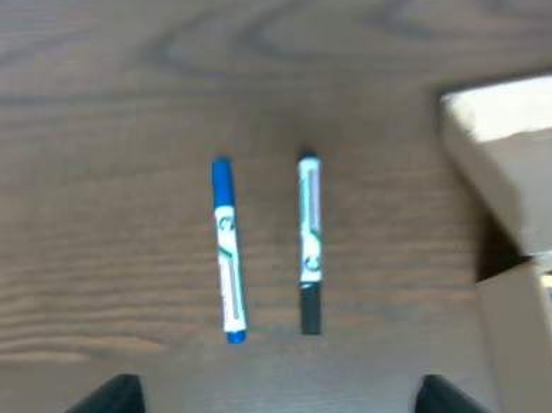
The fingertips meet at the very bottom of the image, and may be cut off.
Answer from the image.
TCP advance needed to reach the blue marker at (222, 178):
27.2 centimeters
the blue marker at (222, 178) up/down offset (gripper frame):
down: 4.5 centimeters
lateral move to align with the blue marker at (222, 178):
left: 4.1 centimeters
